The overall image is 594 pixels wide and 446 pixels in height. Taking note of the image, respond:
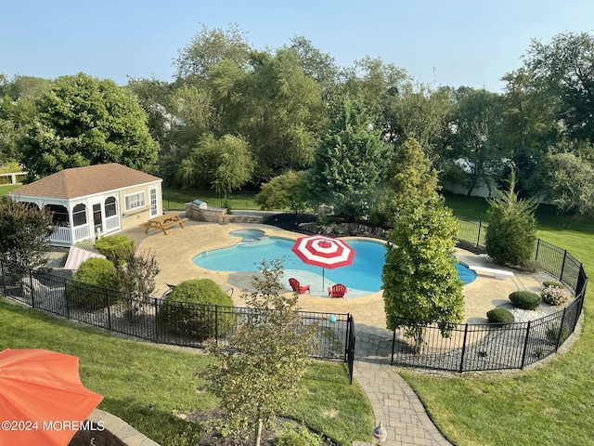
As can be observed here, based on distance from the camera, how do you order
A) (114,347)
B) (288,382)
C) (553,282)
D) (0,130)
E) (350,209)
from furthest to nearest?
(0,130) > (350,209) > (553,282) > (114,347) > (288,382)

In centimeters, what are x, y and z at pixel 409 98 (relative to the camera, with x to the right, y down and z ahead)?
(1017, -1126, 3741)

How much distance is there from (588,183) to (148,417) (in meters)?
33.7

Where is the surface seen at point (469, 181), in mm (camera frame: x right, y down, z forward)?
(17627, -4229, 42469)

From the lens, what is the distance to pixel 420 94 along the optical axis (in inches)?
1452

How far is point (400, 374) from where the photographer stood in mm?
10484

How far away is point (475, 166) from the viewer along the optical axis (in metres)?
41.3

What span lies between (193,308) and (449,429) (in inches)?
272

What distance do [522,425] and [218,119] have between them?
38035 millimetres

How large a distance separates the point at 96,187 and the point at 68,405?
791 inches

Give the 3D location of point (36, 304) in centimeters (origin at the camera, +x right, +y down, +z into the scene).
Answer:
(-854, 266, 1361)

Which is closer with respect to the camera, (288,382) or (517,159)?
(288,382)

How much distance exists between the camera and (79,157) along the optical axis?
97.2 ft

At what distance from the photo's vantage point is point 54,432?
507 centimetres

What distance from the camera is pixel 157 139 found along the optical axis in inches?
1709

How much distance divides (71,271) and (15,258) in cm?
210

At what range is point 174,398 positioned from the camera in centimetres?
871

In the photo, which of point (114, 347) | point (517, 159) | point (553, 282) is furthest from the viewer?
point (517, 159)

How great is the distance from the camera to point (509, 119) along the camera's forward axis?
39.6 meters

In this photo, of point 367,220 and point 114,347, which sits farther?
point 367,220

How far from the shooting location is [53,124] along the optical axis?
96.9 feet

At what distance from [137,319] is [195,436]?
631cm

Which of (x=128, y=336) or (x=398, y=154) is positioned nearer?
(x=128, y=336)
